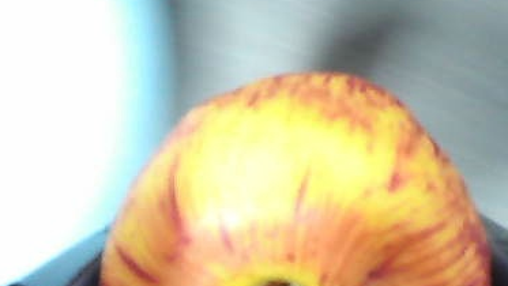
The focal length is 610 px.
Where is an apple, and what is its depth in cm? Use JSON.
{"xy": [297, 243], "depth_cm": 8.4}
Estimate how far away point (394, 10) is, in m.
0.18
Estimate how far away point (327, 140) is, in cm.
8.8
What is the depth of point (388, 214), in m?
0.09
